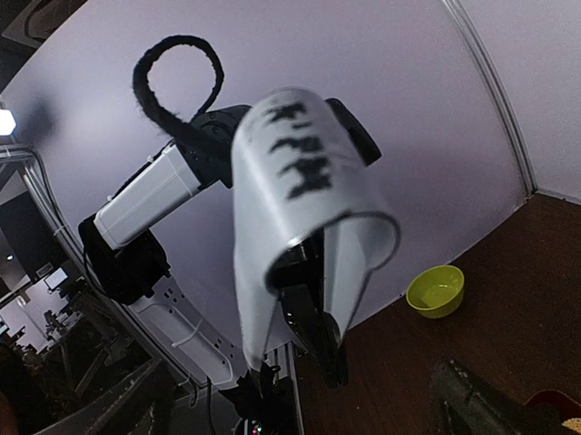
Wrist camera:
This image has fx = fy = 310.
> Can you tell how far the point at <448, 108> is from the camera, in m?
0.592
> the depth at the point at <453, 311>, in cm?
47.4
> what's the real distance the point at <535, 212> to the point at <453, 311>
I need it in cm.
32.2
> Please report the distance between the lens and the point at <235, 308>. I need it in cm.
66.4
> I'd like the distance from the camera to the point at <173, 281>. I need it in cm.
41.1
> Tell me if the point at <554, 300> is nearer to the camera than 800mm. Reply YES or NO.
YES.
